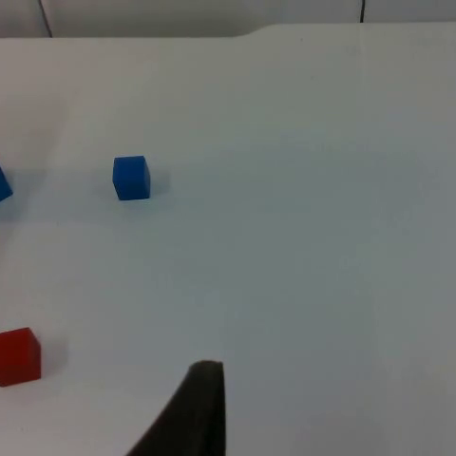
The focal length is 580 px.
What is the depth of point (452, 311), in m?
0.458
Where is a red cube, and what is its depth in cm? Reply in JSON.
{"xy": [13, 355], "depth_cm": 41.2}
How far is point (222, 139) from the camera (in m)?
0.602
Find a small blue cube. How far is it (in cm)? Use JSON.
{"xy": [130, 178], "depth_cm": 52.5}
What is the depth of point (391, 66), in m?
0.673
